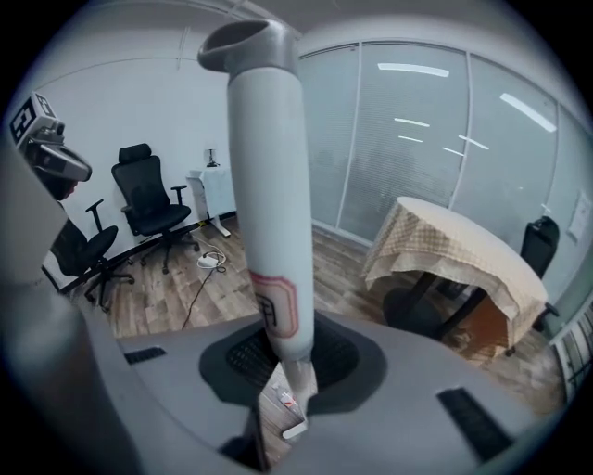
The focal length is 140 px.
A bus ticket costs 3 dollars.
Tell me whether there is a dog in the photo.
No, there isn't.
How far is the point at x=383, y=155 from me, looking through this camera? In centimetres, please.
112.3 centimetres
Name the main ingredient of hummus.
Chickpeas
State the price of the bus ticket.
3 dollars
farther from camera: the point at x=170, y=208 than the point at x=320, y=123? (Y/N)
N
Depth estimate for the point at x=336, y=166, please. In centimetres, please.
147.6 centimetres
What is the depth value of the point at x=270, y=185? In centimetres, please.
4.1 centimetres
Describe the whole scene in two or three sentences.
A wide, rounded view shows a room with a wood-look floor, a plain pale wall on the left and frosted glass panels on the right. Black office chairs stand on the left, and a table draped in a checked cloth is on the right. In front, a pale cylindrical object with a grey top and a red mark rises above a grey surface.
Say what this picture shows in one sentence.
A fisheye view of a room with office chairs, a cloth-covered table and frosted glass panels, with a pale cylindrical object upright in the foreground.
